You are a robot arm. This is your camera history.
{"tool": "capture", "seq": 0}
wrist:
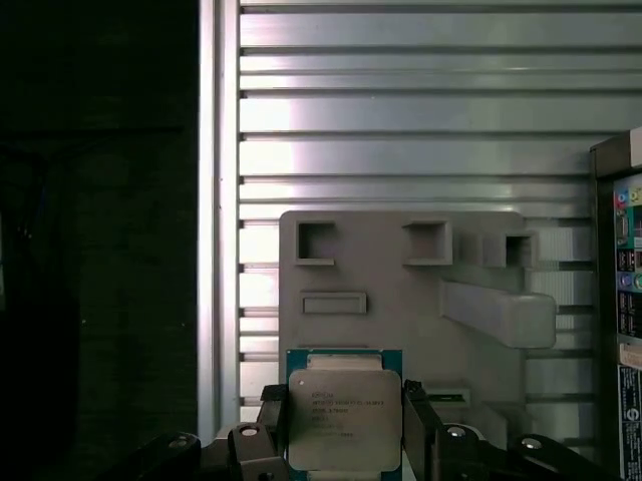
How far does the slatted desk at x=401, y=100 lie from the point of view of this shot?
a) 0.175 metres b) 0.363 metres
b
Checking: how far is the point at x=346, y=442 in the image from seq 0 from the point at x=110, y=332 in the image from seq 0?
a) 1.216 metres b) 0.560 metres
a
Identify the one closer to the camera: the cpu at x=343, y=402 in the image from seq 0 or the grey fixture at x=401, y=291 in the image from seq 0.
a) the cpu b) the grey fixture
a
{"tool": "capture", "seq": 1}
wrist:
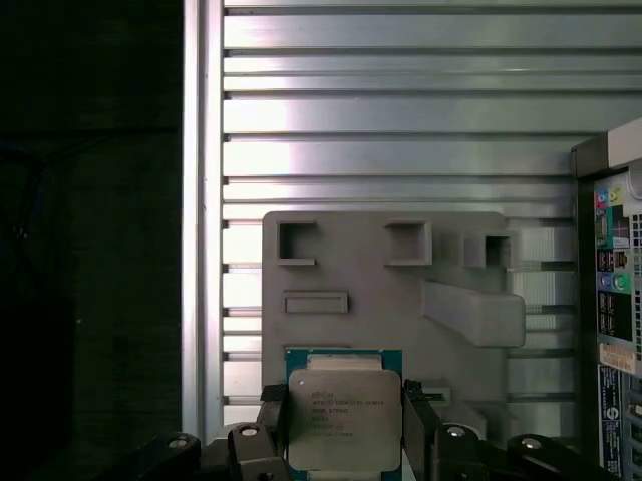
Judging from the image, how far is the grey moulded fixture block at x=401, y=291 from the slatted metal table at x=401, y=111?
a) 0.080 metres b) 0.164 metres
b
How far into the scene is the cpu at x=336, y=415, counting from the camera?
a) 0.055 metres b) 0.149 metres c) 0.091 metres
b
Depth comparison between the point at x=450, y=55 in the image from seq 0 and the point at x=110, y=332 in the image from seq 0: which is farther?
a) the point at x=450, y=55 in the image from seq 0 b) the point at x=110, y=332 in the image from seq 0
b
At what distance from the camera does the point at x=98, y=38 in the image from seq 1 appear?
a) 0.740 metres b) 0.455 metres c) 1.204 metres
c
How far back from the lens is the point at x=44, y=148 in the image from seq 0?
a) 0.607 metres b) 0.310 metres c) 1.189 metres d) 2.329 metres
c
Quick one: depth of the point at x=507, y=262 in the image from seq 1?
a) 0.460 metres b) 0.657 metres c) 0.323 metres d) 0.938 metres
c
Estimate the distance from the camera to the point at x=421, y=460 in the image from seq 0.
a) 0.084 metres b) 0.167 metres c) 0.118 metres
c
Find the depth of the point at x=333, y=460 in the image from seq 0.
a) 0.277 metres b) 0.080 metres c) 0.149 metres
c
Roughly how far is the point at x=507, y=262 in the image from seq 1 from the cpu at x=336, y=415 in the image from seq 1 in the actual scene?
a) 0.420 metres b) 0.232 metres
b
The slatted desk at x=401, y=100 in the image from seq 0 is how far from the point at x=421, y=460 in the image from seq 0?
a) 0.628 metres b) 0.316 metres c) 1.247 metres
b
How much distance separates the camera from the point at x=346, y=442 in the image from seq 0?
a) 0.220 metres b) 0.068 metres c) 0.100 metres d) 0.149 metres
d
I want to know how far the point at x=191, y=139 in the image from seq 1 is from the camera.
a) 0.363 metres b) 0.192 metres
a
